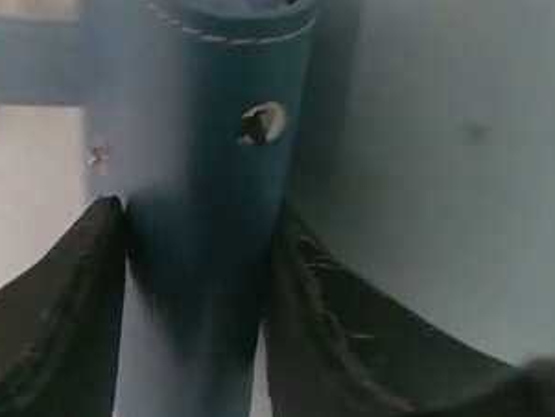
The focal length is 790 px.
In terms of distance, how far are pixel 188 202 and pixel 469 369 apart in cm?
4.9

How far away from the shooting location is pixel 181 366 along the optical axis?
0.133 m

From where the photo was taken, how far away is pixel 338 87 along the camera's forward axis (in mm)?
140

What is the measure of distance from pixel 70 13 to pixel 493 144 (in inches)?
4.65

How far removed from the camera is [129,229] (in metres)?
0.135

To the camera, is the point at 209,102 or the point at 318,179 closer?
the point at 209,102

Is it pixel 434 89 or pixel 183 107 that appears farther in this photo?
pixel 434 89

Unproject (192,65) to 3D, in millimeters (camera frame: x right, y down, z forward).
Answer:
(-11, -18, 99)

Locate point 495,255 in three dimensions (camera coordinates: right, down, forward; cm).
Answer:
(3.4, 0.7, 13.0)

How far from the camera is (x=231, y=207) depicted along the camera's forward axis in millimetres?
114

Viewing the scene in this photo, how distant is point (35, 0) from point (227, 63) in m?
0.129

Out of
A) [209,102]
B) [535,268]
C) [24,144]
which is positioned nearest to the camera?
[209,102]

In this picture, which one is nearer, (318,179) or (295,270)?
(295,270)

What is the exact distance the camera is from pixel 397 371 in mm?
75

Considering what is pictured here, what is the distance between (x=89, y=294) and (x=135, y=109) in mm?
33

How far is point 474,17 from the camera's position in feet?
0.382

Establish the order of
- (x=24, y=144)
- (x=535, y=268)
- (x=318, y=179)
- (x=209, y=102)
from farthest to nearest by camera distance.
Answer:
(x=24, y=144) → (x=318, y=179) → (x=535, y=268) → (x=209, y=102)

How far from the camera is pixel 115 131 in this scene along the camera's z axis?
142mm

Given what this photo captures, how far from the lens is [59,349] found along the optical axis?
81 mm

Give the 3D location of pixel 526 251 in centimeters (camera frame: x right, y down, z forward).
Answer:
(3.7, 0.6, 12.5)

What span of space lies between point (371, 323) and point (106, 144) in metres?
0.082

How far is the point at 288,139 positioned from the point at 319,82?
35 mm

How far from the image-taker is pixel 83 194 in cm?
21.8
